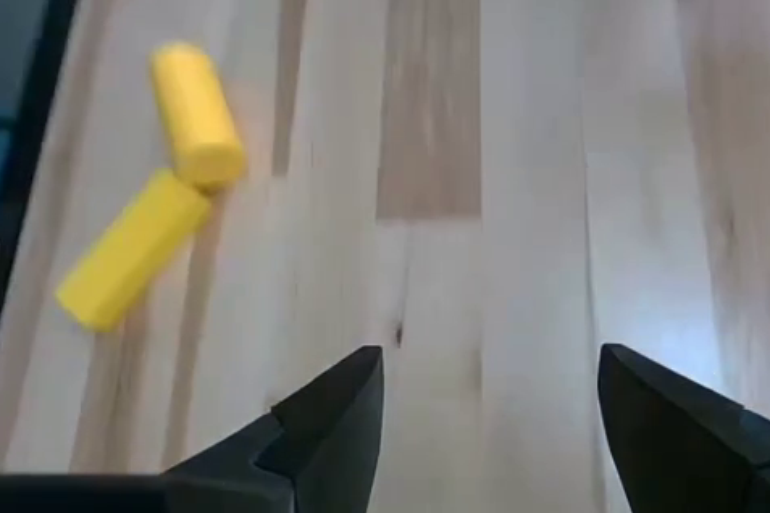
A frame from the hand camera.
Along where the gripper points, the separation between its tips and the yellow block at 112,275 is 117 mm.
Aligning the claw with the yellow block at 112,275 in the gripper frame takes 151 mm to the left and 22 mm down.
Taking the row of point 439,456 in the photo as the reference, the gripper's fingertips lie above it.
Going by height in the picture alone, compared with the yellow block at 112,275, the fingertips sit lower.
